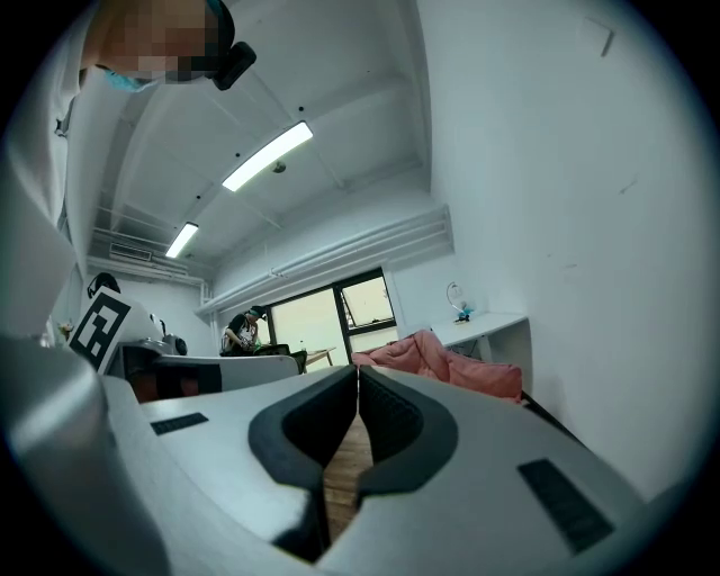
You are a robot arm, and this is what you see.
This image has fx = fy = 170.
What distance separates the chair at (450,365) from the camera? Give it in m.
0.89 m

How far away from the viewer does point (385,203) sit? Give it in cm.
236 cm

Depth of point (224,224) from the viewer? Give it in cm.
259 cm

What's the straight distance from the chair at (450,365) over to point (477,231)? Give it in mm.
1097 mm

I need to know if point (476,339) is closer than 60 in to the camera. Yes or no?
Yes

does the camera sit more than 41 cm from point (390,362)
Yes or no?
Yes

